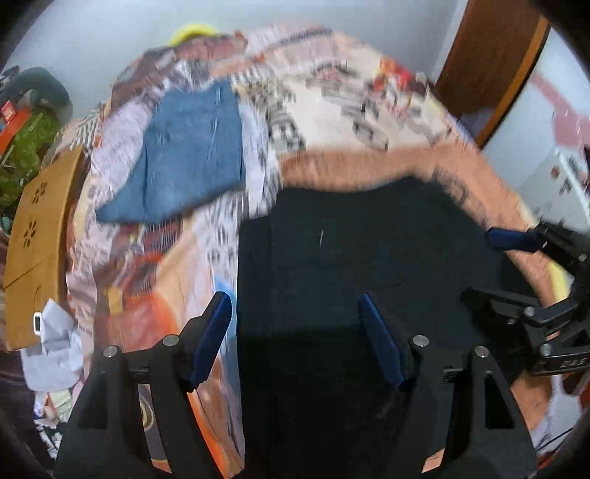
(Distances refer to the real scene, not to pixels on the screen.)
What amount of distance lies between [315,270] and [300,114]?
9.63 inches

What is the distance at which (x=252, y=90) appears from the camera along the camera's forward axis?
384 mm

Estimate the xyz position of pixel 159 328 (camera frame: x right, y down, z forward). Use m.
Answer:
(-0.148, 0.099, 0.200)

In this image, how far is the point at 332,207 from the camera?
0.574ft

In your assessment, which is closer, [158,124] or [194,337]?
[194,337]

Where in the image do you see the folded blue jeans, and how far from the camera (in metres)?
[192,155], 0.304 metres

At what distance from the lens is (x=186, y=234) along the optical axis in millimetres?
251

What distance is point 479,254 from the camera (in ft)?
0.493

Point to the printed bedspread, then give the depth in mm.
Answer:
(369, 122), 308 mm

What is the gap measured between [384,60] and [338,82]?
0.683ft

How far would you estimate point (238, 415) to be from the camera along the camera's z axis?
12.9cm

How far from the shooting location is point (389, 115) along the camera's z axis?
31.1cm

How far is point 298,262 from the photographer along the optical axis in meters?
0.145

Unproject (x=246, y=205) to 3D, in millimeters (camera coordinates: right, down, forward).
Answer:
(-58, -38, 258)

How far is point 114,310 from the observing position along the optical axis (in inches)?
7.70

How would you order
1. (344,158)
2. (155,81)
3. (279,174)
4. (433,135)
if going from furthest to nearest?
(155,81) → (433,135) → (344,158) → (279,174)

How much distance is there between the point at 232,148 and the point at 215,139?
4.9 cm

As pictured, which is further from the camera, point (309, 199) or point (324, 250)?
point (309, 199)

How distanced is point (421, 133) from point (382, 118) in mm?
76
